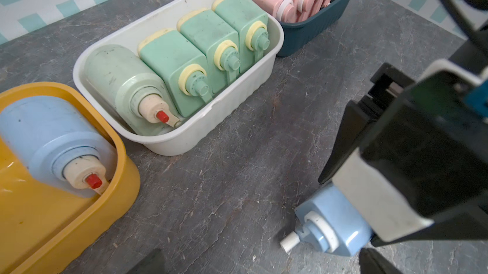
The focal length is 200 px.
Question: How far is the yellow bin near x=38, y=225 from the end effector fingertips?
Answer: About 25.8 cm straight-line.

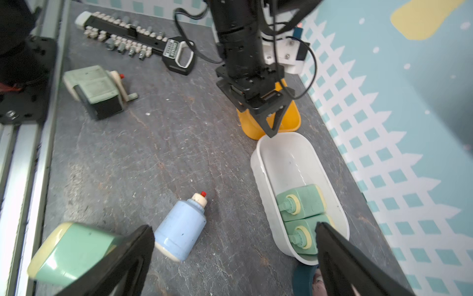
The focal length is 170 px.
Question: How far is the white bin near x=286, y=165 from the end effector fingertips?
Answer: About 38.1 cm straight-line.

